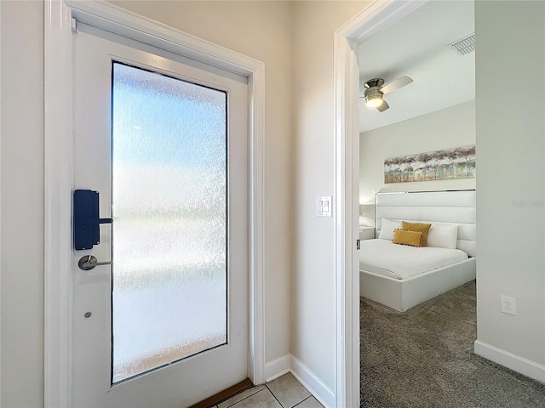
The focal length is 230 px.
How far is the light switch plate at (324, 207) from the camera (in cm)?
137.4
